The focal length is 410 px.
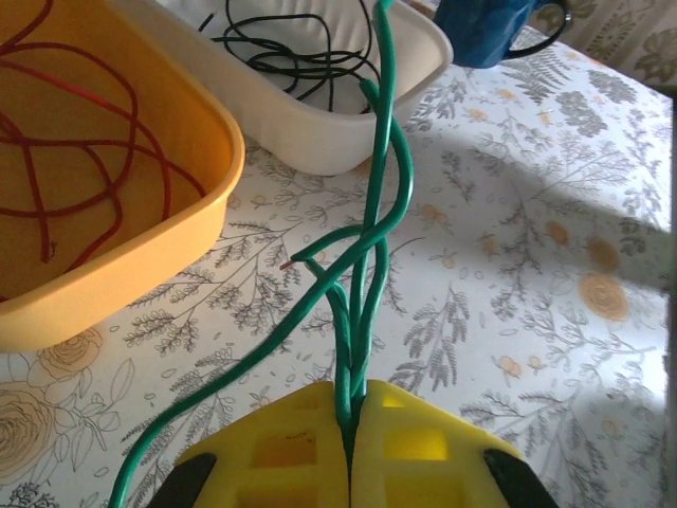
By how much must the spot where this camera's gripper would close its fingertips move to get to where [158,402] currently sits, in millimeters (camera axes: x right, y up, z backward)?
(-89, -36, -101)

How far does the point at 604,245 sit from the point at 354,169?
0.678ft

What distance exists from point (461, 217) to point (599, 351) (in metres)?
0.127

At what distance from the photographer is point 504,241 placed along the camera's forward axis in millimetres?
300

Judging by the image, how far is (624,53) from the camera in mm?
520

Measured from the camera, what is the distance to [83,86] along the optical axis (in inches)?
10.84

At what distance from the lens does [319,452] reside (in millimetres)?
64

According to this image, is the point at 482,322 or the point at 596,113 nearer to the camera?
the point at 482,322

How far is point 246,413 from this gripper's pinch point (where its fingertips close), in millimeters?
126

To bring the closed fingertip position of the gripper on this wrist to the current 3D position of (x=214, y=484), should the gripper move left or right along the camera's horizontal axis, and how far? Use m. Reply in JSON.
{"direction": "left", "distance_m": 0.020}

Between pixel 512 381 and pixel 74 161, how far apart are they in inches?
11.56

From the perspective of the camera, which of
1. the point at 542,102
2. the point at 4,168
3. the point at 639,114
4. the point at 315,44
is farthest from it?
the point at 639,114

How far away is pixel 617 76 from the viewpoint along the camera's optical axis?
0.479m

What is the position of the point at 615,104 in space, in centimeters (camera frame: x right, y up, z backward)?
(29.8, 16.4, -44.5)

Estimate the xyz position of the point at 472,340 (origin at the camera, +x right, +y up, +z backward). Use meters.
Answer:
(0.079, -0.052, -0.251)

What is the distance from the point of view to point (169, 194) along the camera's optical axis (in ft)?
0.782

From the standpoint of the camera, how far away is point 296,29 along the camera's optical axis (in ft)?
1.207

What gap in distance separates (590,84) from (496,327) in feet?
1.169

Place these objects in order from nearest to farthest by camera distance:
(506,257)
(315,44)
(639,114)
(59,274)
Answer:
(59,274)
(506,257)
(315,44)
(639,114)

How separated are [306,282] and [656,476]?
228mm

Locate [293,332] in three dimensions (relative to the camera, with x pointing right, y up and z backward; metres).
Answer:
(-0.027, -0.043, -0.228)

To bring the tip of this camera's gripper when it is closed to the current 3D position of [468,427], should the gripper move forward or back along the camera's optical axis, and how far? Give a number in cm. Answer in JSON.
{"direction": "back", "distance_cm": 2.3}

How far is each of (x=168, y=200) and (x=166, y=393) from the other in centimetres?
10.8

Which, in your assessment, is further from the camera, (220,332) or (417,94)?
(417,94)

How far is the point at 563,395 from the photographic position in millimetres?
246

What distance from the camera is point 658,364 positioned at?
0.898 feet

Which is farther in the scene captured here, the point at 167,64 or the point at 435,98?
the point at 435,98
